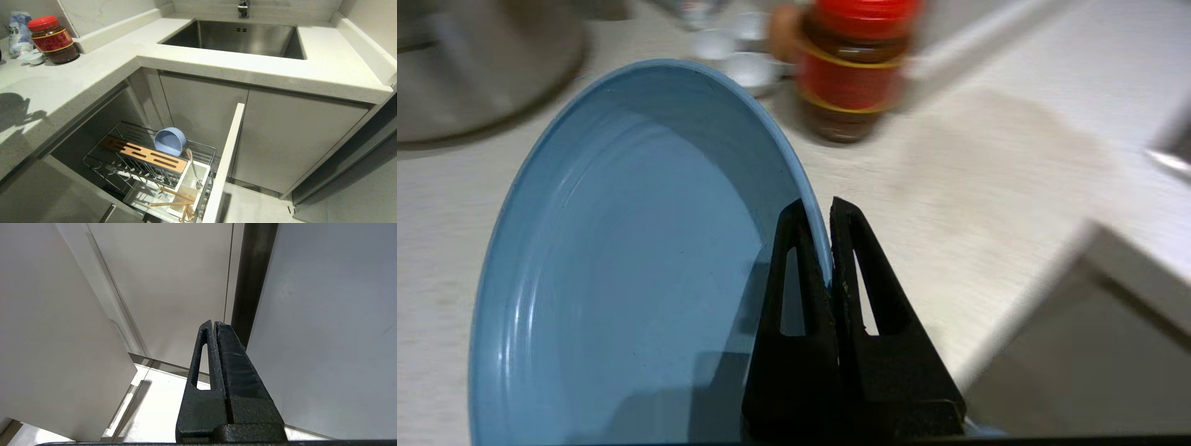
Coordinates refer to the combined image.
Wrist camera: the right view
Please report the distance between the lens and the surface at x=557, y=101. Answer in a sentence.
It's roughly 15 inches from the lens.
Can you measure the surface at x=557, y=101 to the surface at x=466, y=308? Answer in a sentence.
They're about 8 inches apart.
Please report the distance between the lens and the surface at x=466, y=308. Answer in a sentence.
I'd estimate 10 inches.
